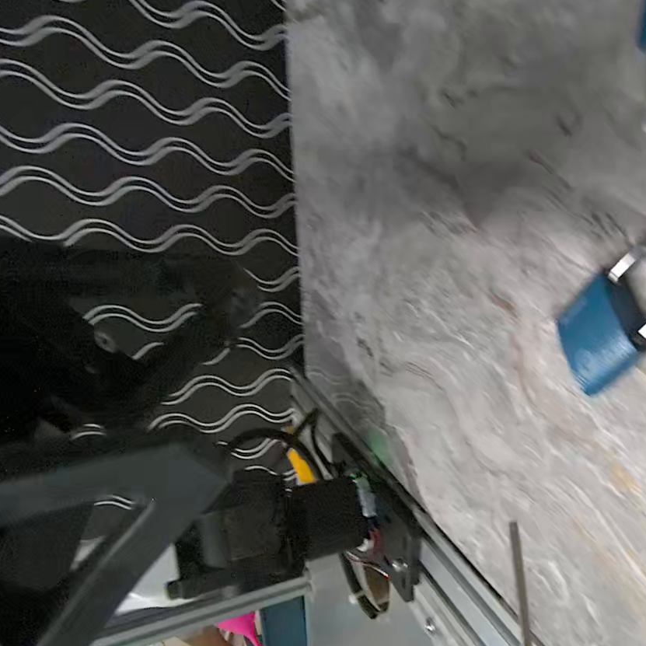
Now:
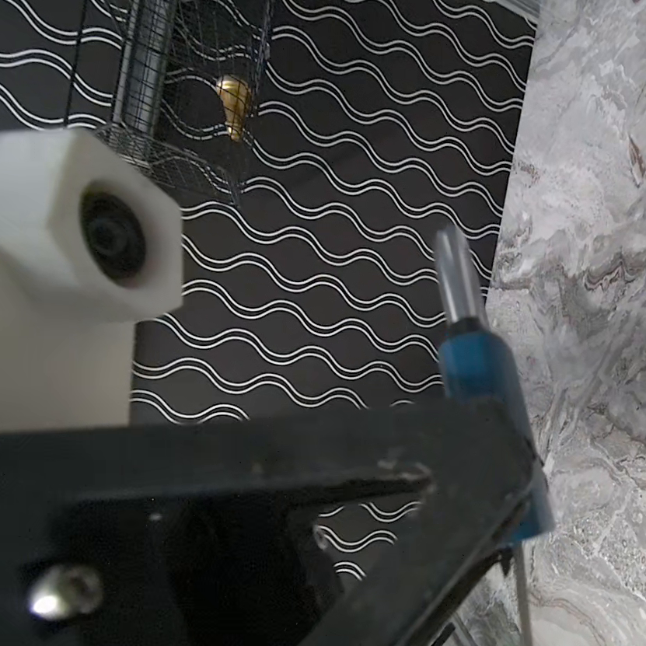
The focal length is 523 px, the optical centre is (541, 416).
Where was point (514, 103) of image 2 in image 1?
out of view
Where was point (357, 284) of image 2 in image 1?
[108, 29]
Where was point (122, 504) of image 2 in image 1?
moved
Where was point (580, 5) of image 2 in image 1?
out of view
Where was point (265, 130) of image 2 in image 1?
out of view
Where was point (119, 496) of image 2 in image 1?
moved
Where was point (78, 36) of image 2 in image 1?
out of view
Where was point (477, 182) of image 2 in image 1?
out of view
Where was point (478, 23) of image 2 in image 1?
out of view
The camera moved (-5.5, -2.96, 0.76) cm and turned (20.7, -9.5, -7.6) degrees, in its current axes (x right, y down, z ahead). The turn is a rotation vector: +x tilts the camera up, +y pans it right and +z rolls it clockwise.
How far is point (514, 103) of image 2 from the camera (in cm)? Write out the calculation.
Same point in image 1: out of view, so can't triangulate
Estimated depth: about 71.8 cm
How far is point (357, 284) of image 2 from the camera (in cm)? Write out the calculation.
Same point in image 1: (108, 29)
Lens distortion: small, but non-square pixels can throw off triangulation
Estimated depth: about 64.9 cm
